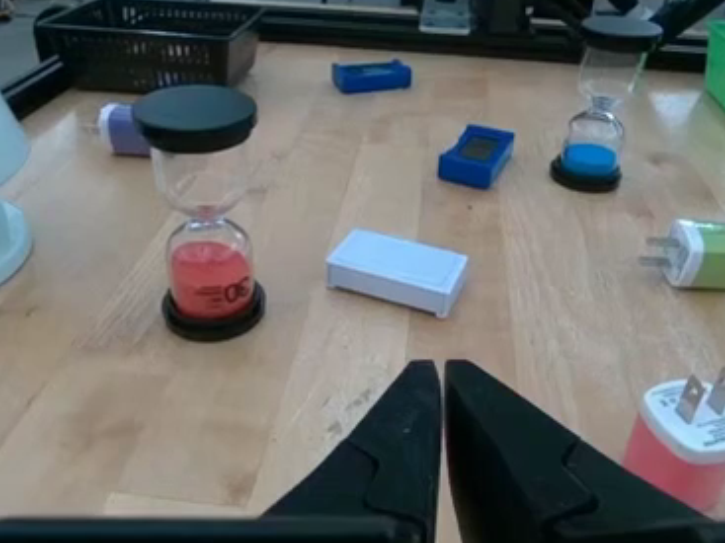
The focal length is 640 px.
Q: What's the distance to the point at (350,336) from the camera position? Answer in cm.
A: 28.2cm
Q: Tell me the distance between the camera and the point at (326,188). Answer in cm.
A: 39.7cm
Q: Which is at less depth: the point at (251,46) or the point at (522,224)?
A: The point at (522,224)
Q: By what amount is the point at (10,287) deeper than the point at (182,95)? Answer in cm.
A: 6.2cm
